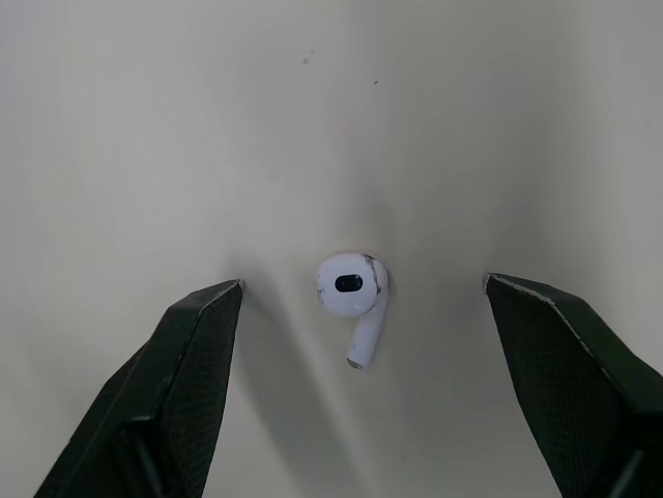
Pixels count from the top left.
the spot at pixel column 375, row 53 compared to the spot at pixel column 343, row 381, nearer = spot at pixel column 375, row 53
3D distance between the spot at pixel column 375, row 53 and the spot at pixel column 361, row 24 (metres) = 0.006
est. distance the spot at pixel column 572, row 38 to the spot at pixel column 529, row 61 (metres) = 0.009
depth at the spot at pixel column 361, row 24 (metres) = 0.084
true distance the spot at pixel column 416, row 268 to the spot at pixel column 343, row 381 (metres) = 0.037
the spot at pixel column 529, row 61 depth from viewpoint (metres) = 0.085
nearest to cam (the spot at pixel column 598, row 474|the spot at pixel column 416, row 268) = spot at pixel column 598, row 474
